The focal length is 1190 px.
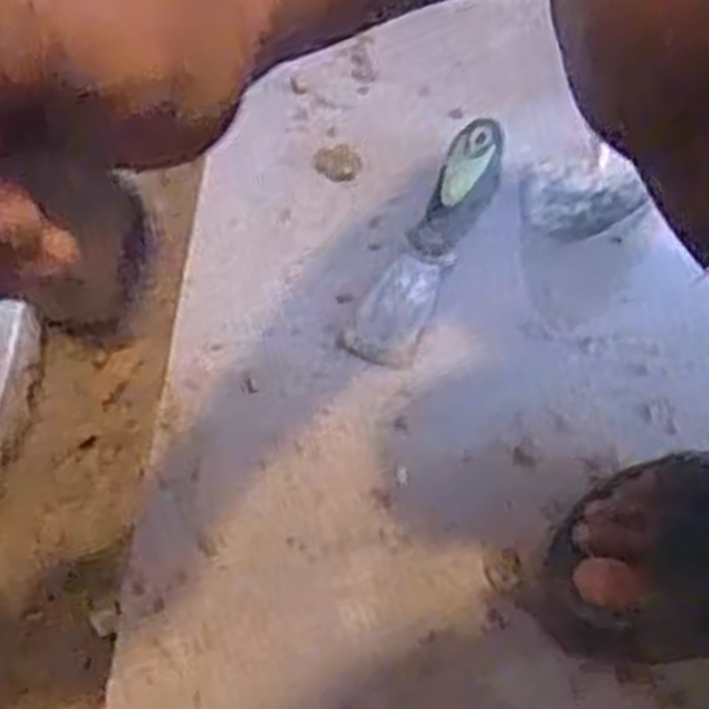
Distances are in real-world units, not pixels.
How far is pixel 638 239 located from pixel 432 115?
17.5 centimetres

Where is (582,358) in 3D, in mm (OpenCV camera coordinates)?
(141, 3, 740)

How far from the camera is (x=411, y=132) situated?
0.84m

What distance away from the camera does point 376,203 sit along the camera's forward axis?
31.47 inches

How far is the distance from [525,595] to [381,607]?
8.0cm

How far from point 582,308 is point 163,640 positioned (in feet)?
1.08

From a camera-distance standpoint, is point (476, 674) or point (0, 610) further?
point (0, 610)

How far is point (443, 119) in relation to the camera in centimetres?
83.9

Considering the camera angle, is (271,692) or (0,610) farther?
(0,610)

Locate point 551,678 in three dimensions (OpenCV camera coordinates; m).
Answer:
(0.107, 0.175, 0.634)

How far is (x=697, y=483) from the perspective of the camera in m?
0.66

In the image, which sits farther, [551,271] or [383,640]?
[551,271]

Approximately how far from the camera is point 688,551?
0.63 meters

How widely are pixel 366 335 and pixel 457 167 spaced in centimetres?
13.0

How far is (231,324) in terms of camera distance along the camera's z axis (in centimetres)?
74.7

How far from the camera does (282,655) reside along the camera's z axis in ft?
2.10

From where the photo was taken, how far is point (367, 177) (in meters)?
0.81

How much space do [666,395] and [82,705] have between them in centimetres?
39.3

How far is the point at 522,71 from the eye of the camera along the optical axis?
850mm

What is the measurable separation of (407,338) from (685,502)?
195mm

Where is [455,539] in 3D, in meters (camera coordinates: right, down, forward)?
(0.058, 0.106, 0.674)
